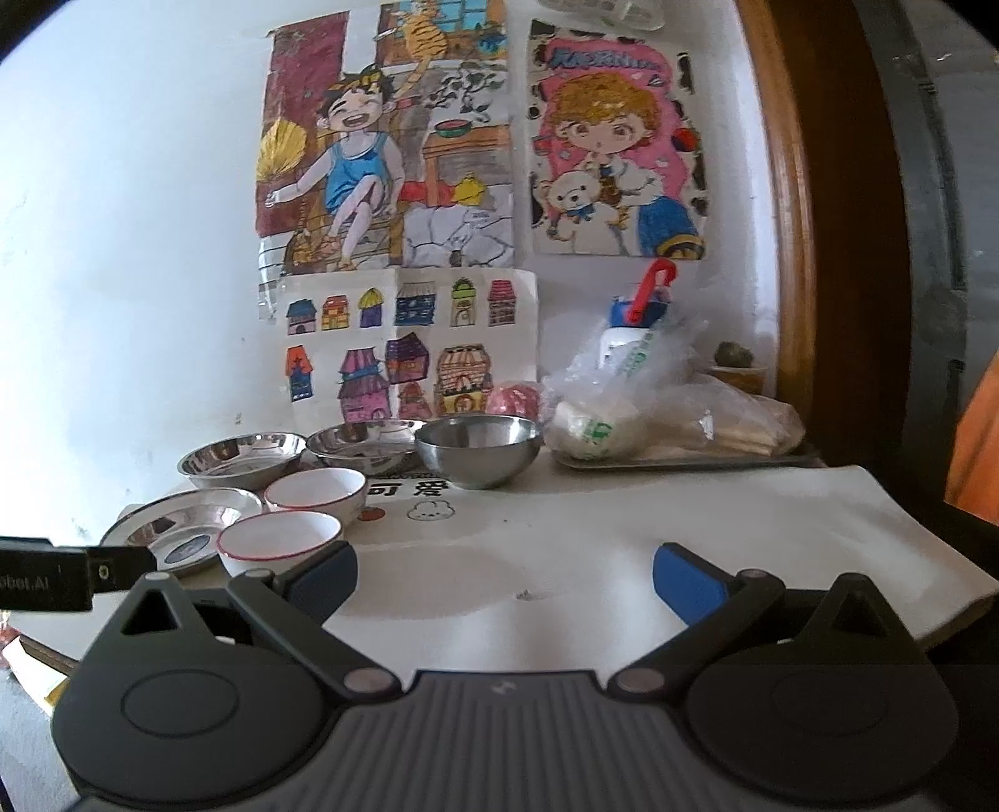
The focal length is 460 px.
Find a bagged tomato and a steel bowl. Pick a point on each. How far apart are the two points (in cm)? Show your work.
Bagged tomato: at (518, 398), depth ≈ 56.4 cm
Steel bowl: at (476, 452), depth ≈ 42.1 cm
Gap in the image plane ≈ 7.3 cm
Depth gap = 56.4 − 42.1 = 14.3 cm
Straight-line distance = √(gap in the image plane² + depth gap²) = √(7.3² + 14.3²) = 16.1 cm
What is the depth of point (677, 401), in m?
0.46
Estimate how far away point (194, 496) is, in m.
0.36
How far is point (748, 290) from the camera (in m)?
0.62
